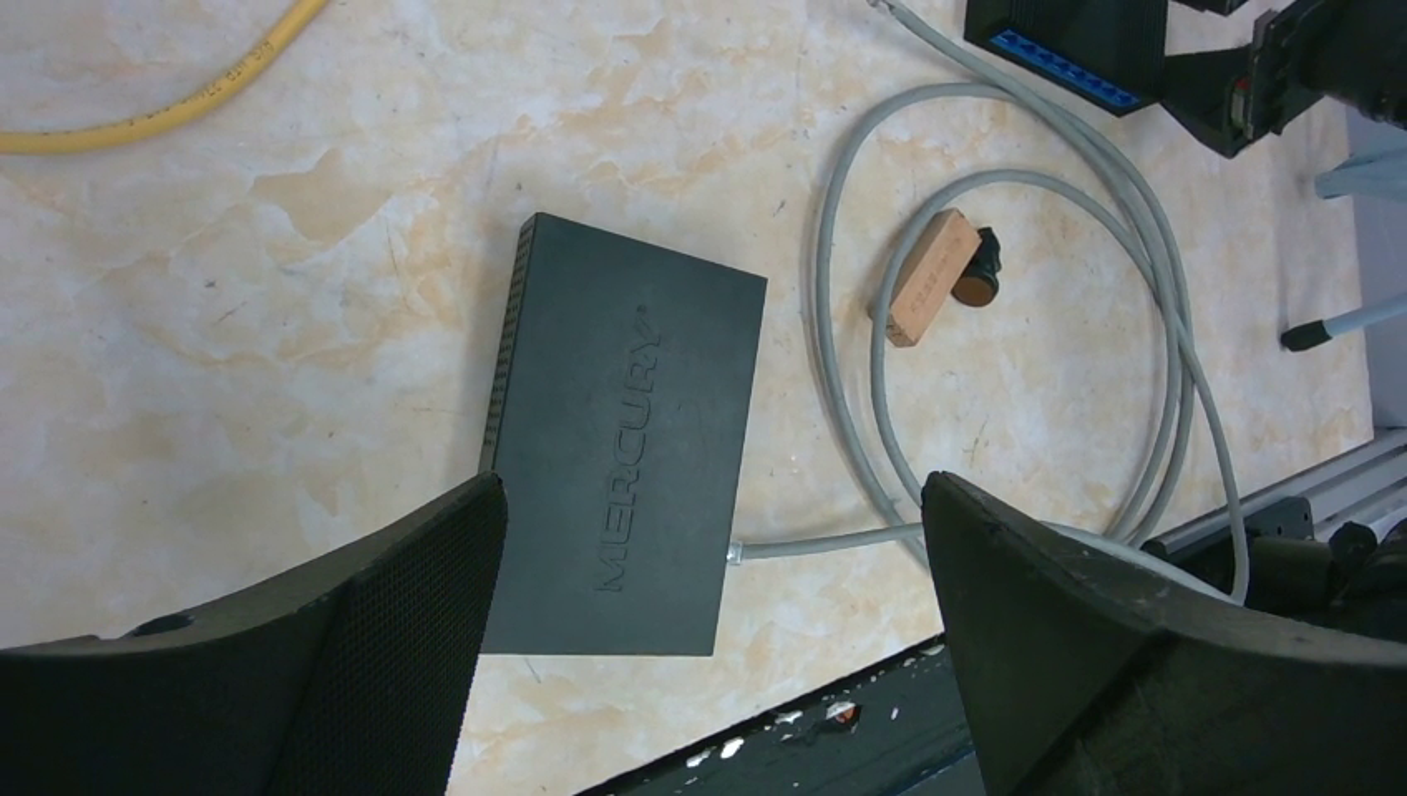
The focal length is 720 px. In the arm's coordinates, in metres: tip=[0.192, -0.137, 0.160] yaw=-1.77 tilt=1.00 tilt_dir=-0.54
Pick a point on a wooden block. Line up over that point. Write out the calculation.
Wooden block: pixel (949, 241)
Where the gripper would land: (553, 464)
Error right in the picture ≈ 0.206 m
Error up in the picture ≈ 0.109 m
Picture right, in the arm's axes = (cos(yaw), sin(yaw)) = (cos(-1.77), sin(-1.77)) = (-0.198, -0.980)
Picture up, in the arm's axes = (-sin(yaw), cos(yaw)) = (0.980, -0.198)
Move = error right · picture right + error up · picture up = 0.206 · (-0.198, -0.980) + 0.109 · (0.980, -0.198) = (0.066, -0.223) m
Target = tip + move = (0.192, -0.137) + (0.066, -0.223) = (0.258, -0.360) m
Distance to move = √(0.066² + (-0.223)²) = 0.233 m
Lined up already (within 0.02 m)? 0.233 ≥ 0.02, so no
